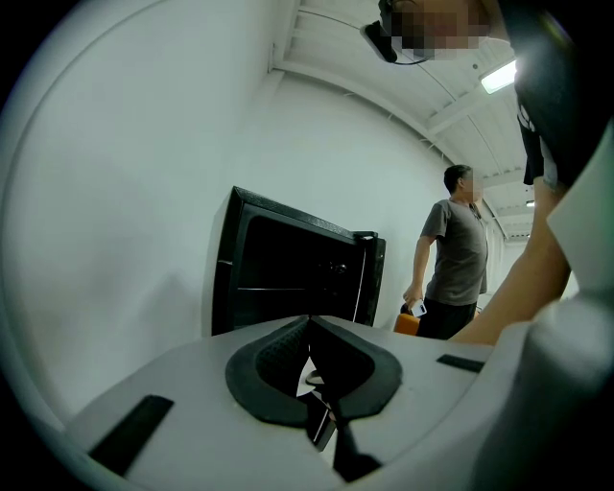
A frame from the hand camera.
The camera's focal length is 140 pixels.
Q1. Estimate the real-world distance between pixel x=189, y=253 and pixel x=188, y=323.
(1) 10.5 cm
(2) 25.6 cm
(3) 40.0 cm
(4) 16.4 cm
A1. (3) 40.0 cm

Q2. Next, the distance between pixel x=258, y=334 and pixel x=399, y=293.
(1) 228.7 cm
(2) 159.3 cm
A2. (2) 159.3 cm

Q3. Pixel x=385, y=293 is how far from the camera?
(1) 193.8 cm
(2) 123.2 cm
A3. (2) 123.2 cm

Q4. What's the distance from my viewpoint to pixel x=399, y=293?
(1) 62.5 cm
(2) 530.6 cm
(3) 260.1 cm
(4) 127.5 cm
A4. (4) 127.5 cm

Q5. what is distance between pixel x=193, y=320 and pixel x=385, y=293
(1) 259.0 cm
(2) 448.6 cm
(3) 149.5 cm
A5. (3) 149.5 cm

